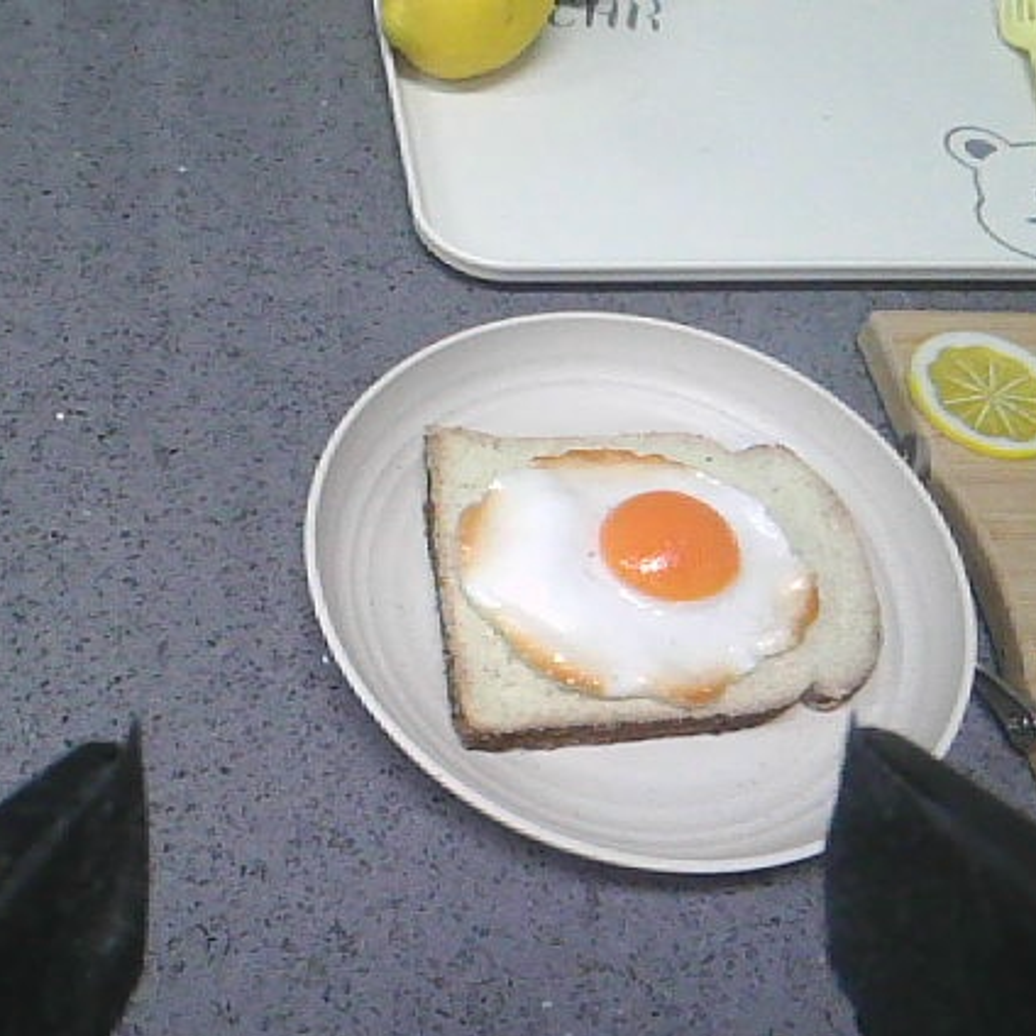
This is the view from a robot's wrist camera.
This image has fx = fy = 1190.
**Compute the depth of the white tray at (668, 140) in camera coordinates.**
0.520m.

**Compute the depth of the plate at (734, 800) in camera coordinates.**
0.332m.

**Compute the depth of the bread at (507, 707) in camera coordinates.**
0.323m.

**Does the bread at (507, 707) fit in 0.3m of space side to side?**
Yes.

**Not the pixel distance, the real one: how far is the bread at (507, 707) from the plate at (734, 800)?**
0.069m.

